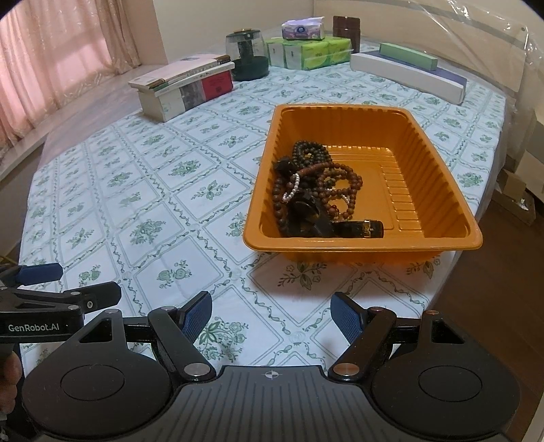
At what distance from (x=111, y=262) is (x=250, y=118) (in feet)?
1.20

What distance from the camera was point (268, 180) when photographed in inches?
9.60

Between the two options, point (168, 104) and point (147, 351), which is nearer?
point (147, 351)

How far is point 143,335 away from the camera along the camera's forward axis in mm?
80

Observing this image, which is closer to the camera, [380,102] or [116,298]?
[116,298]

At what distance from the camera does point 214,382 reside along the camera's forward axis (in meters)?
0.05

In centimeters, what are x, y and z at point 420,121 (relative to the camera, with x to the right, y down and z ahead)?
(30.5, -23.4, 41.8)

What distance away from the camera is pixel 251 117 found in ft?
1.55

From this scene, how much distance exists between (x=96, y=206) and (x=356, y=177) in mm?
401

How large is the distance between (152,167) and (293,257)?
1.010ft

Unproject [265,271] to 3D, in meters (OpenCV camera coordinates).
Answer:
(-0.006, 0.035, 0.249)

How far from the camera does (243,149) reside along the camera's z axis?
392 millimetres

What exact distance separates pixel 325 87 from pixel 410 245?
1.748ft

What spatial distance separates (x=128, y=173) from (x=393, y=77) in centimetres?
72.5

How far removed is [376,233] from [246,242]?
10.5 centimetres

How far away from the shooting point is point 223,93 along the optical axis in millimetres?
603

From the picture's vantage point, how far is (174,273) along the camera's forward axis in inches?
9.94

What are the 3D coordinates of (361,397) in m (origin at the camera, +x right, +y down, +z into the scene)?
(0.020, 0.036, 0.045)

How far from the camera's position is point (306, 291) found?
0.23m

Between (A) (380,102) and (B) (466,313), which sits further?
(B) (466,313)

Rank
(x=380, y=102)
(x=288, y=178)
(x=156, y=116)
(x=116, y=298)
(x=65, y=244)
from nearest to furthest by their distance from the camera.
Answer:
(x=116, y=298) → (x=288, y=178) → (x=65, y=244) → (x=380, y=102) → (x=156, y=116)

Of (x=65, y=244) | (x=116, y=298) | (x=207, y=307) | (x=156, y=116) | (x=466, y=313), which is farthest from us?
(x=466, y=313)

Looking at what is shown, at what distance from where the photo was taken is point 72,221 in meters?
0.33
